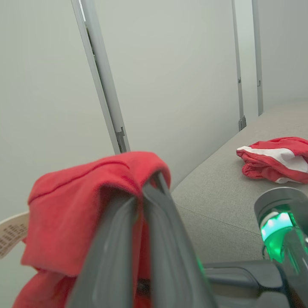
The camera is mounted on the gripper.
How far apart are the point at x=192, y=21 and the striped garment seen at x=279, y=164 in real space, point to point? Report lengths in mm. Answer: 864
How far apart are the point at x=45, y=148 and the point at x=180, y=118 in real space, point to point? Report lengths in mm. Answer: 651
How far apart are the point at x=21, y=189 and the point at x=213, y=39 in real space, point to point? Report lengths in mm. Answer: 1178
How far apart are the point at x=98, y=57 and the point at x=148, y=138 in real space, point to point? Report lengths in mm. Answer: 362
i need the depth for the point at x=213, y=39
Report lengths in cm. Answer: 115.6
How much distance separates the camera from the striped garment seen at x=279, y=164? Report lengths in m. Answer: 0.444
